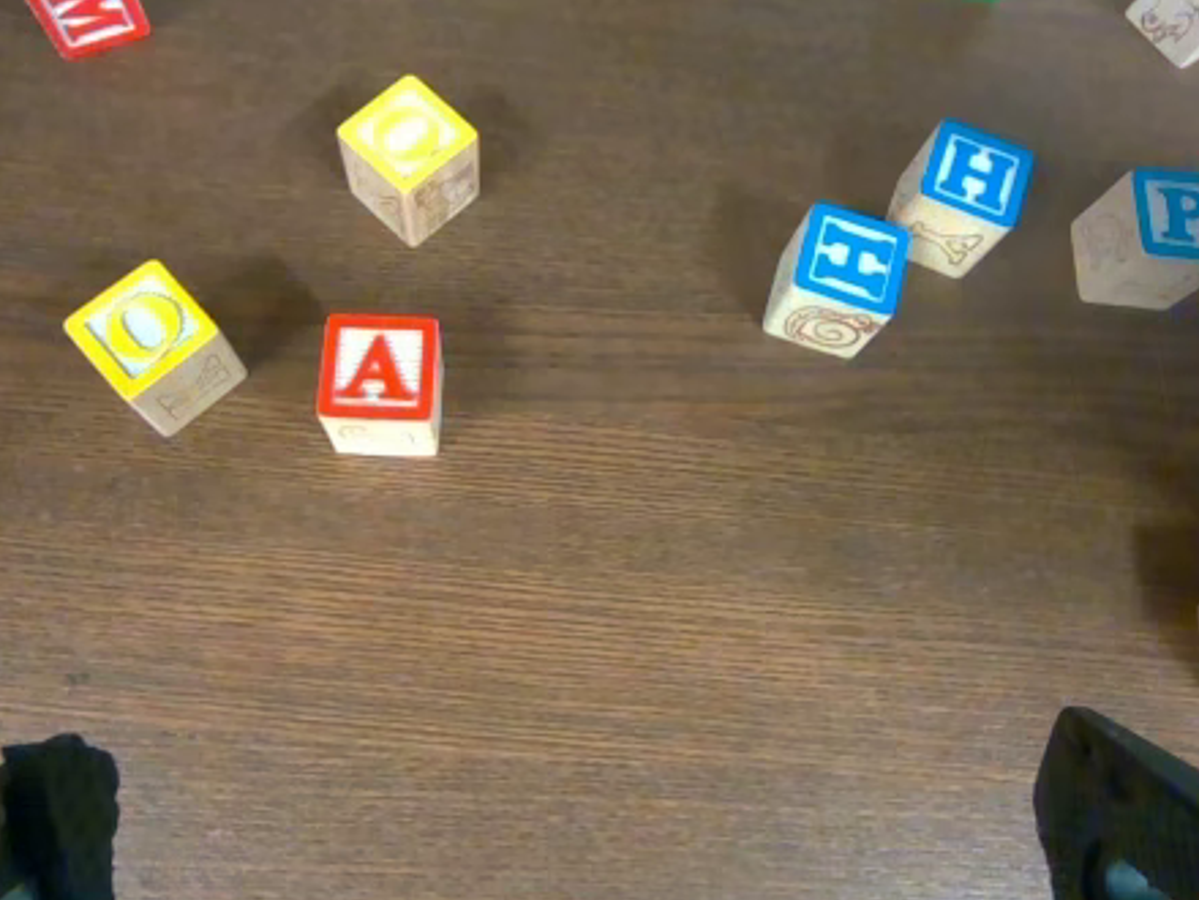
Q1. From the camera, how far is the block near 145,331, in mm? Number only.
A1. 235

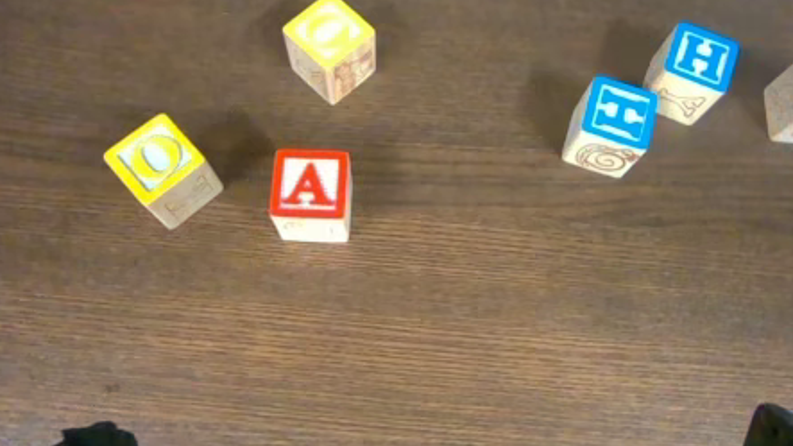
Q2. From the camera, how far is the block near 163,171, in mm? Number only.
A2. 234

